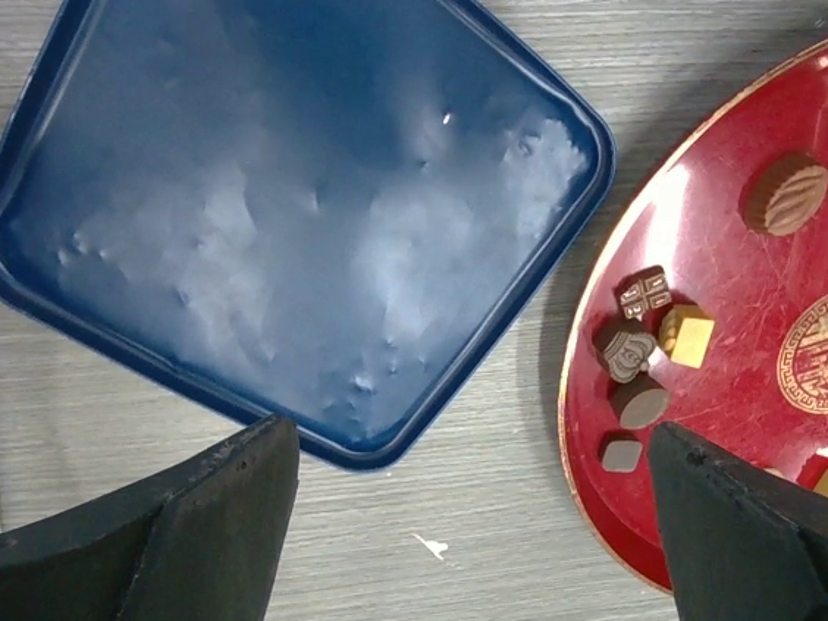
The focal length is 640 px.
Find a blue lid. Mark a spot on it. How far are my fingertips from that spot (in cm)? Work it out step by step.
Where the fingertips would meet: at (470, 428), depth: about 14.9 cm
Blue lid: at (301, 172), depth: about 24.3 cm
Ahead = object depth - fingertip depth = 24.3 - 14.9 = 9.4 cm
Right of the fingertips: about -6.6 cm
Down from the fingertips: about -8.7 cm
Distance = sqrt(ahead^2 + right^2 + down^2) = sqrt(9.4^2 + (-6.6)^2 + (-8.7)^2) = 14.4 cm
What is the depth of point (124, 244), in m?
0.24
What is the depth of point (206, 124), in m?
0.23
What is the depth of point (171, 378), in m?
0.27
